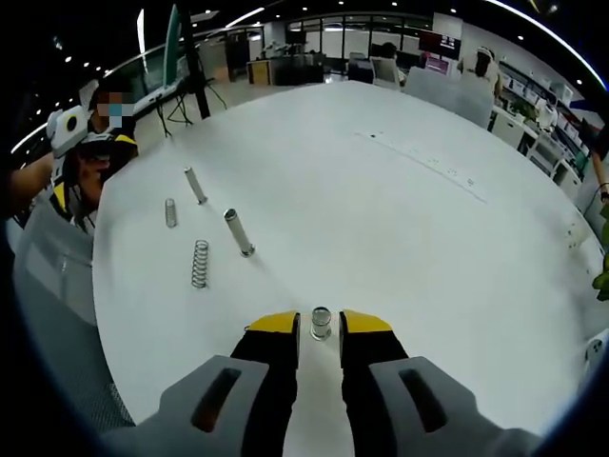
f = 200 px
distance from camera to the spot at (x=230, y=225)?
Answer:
It's 16.6 cm away.
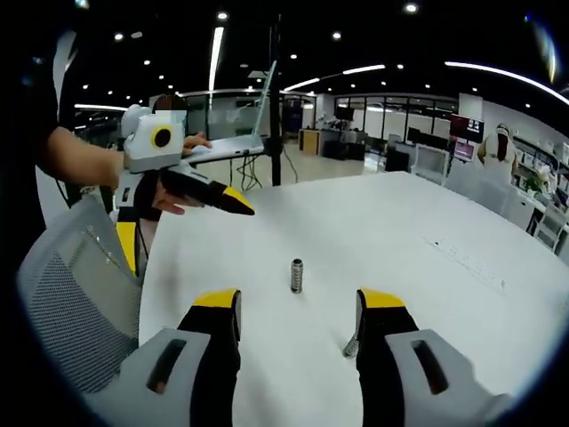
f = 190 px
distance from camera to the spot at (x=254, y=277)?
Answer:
It's 27.9 cm away.
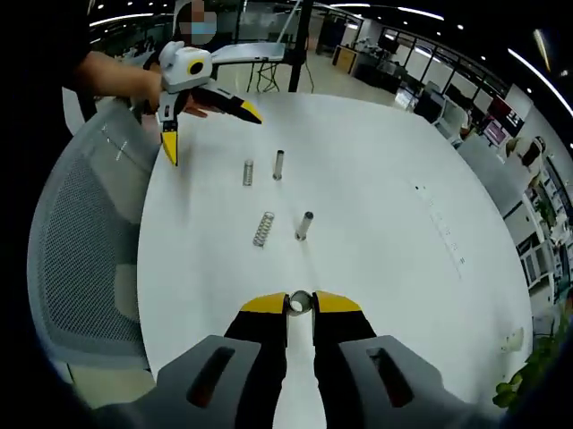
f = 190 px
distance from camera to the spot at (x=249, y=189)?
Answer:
It's 31.0 cm away.
